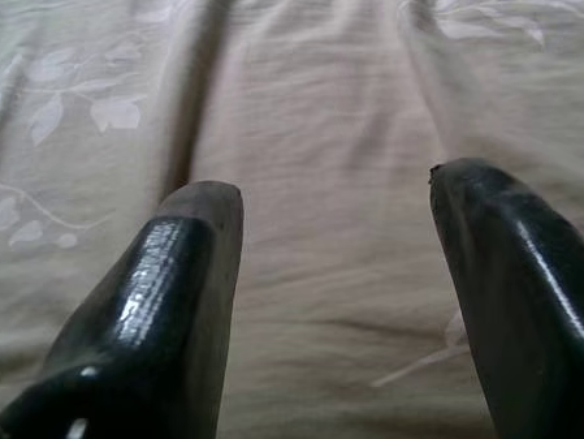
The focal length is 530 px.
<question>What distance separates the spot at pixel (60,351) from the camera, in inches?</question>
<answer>The spot at pixel (60,351) sits about 2.5 inches away.</answer>
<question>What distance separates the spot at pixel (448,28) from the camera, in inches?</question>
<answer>The spot at pixel (448,28) sits about 11.9 inches away.</answer>
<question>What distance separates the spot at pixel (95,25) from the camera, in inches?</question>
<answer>The spot at pixel (95,25) sits about 13.4 inches away.</answer>
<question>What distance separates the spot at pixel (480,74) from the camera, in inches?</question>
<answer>The spot at pixel (480,74) sits about 10.9 inches away.</answer>
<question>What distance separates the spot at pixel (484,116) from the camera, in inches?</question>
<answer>The spot at pixel (484,116) sits about 10.2 inches away.</answer>
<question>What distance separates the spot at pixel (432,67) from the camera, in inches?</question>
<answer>The spot at pixel (432,67) sits about 11.2 inches away.</answer>
